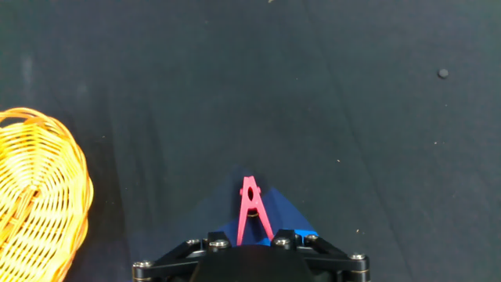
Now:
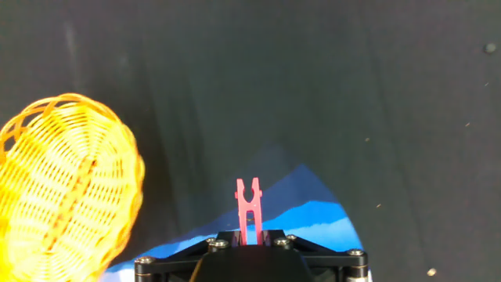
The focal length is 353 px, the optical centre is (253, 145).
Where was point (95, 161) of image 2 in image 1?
[37, 191]
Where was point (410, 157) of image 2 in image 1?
[384, 177]
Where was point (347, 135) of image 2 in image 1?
[318, 157]
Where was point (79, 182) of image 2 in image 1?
[15, 216]
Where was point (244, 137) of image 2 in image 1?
[210, 162]
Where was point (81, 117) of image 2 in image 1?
[28, 140]
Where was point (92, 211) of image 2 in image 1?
[26, 250]
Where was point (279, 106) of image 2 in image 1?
[246, 130]
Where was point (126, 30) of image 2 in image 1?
[89, 62]
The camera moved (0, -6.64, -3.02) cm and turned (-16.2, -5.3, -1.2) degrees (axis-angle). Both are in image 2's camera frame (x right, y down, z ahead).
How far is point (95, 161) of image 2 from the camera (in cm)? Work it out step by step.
In image 1: (37, 191)
Lens distortion: small
With the camera's turn undone = (37, 191) rotated by (16.2, 5.3, 1.2) degrees = (79, 87)
Parallax in y = 87 - 161 = -74 px
Pixels from centre = 87 - 145 = -58 px
Depth = (focal length * move down - pixels from centre * move ahead) / parallax = (353 * (-6.64) - (-58) * (-3.02)) / (-74) = (-2343.92 - 175.16) / (-74) = -2519.08 / (-74) = 34.0 cm
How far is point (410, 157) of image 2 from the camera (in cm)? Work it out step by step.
In image 1: (384, 177)
Lens distortion: small
With the camera's turn undone = (384, 177) rotated by (16.2, 5.3, 1.2) degrees = (425, 79)
Parallax in y = 79 - 157 = -78 px
Pixels from centre = 79 - 145 = -66 px
Depth = (focal length * move down - pixels from centre * move ahead) / parallax = (353 * (-6.64) - (-66) * (-3.02)) / (-78) = (-2343.92 - 199.32) / (-78) = -2543.24 / (-78) = 32.6 cm
